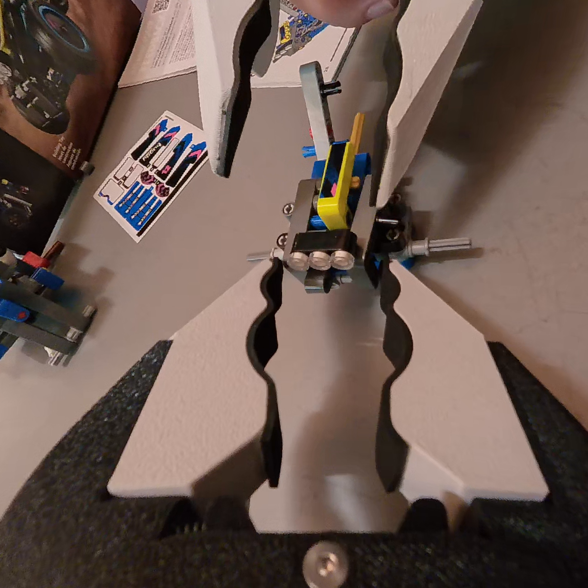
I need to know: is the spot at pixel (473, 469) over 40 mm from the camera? Yep
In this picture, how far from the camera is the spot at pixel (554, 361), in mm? 123 mm
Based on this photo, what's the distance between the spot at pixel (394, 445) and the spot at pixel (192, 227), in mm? 199 mm
